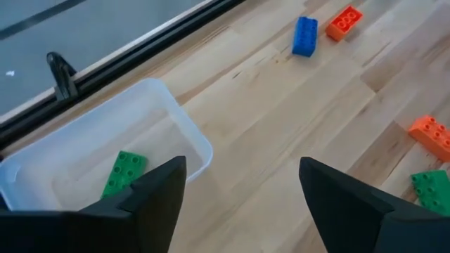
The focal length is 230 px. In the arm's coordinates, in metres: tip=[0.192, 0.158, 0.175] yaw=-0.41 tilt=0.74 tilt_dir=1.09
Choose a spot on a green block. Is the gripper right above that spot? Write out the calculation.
Green block: at (130, 164)
Where the gripper would land: (225, 201)
Offset right in the picture ≈ -0.114 m
Offset up in the picture ≈ 0.040 m
Picture right, in the arm's axes = (cos(yaw), sin(yaw)) = (cos(-0.41), sin(-0.41)) = (0.917, -0.399)
Picture up, in the arm's axes = (-sin(yaw), cos(yaw)) = (0.399, 0.917)
Move = offset right × picture right + offset up × picture up = -0.114 × (0.917, -0.399) + 0.040 × (0.399, 0.917) = (-0.089, 0.082) m
New position = tip + move = (0.192, 0.158) + (-0.089, 0.082) = (0.103, 0.240) m
Distance to move = √((-0.089)² + 0.082²) = 0.121 m
Lined up (within 0.02 m)? 0.121 ≥ 0.02, so no
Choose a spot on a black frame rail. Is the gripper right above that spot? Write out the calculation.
Black frame rail: at (74, 90)
Where the gripper would land: (225, 201)
Offset right in the picture ≈ -0.204 m
Offset up in the picture ≈ 0.137 m
Picture right, in the arm's axes = (cos(yaw), sin(yaw)) = (cos(-0.41), sin(-0.41)) = (0.917, -0.399)
Picture up, in the arm's axes = (-sin(yaw), cos(yaw)) = (0.399, 0.917)
Move = offset right × picture right + offset up × picture up = -0.204 × (0.917, -0.399) + 0.137 × (0.399, 0.917) = (-0.132, 0.207) m
New position = tip + move = (0.192, 0.158) + (-0.132, 0.207) = (0.060, 0.365) m
Distance to move = √((-0.132)² + 0.207²) = 0.246 m
Lined up (within 0.02 m)? 0.246 ≥ 0.02, so no
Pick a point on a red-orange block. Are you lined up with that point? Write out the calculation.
Red-orange block: at (349, 17)
Where the gripper would land: (225, 201)
Offset right in the picture ≈ 0.208 m
Offset up in the picture ≈ 0.295 m
Picture right, in the arm's axes = (cos(yaw), sin(yaw)) = (cos(-0.41), sin(-0.41)) = (0.917, -0.399)
Picture up, in the arm's axes = (-sin(yaw), cos(yaw)) = (0.399, 0.917)
Move = offset right × picture right + offset up × picture up = 0.208 × (0.917, -0.399) + 0.295 × (0.399, 0.917) = (0.308, 0.188) m
New position = tip + move = (0.192, 0.158) + (0.308, 0.188) = (0.500, 0.346) m
Distance to move = √(0.308² + 0.188²) = 0.361 m
Lined up (within 0.02 m)? 0.361 ≥ 0.02, so no
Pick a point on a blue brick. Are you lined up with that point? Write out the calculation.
Blue brick: at (305, 36)
Where the gripper would land: (225, 201)
Offset right in the picture ≈ 0.127 m
Offset up in the picture ≈ 0.250 m
Picture right, in the arm's axes = (cos(yaw), sin(yaw)) = (cos(-0.41), sin(-0.41)) = (0.917, -0.399)
Picture up, in the arm's axes = (-sin(yaw), cos(yaw)) = (0.399, 0.917)
Move = offset right × picture right + offset up × picture up = 0.127 × (0.917, -0.399) + 0.250 × (0.399, 0.917) = (0.216, 0.179) m
New position = tip + move = (0.192, 0.158) + (0.216, 0.179) = (0.408, 0.337) m
Distance to move = √(0.216² + 0.179²) = 0.281 m
Lined up (within 0.02 m)? 0.281 ≥ 0.02, so no
